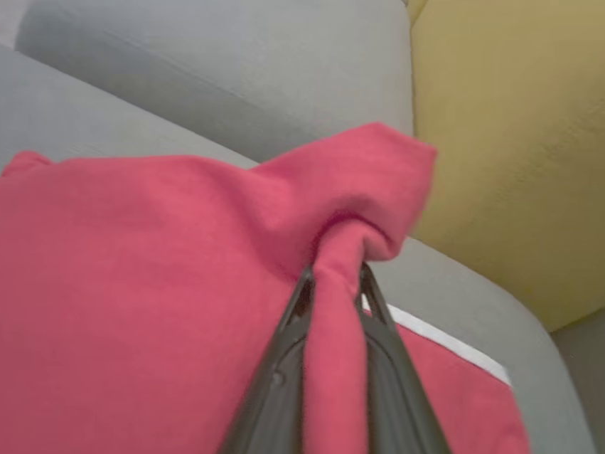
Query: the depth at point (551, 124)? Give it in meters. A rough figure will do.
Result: Roughly 0.36 meters from the viewpoint.
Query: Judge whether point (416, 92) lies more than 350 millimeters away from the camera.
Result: Yes.
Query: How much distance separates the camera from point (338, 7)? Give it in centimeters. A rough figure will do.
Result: It's roughly 82 centimeters from the lens.
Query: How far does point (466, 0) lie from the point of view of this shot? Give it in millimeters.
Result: 816 millimeters.
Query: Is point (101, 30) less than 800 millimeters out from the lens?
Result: Yes.
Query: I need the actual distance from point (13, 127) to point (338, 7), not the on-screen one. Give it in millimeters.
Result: That's roughly 770 millimeters.
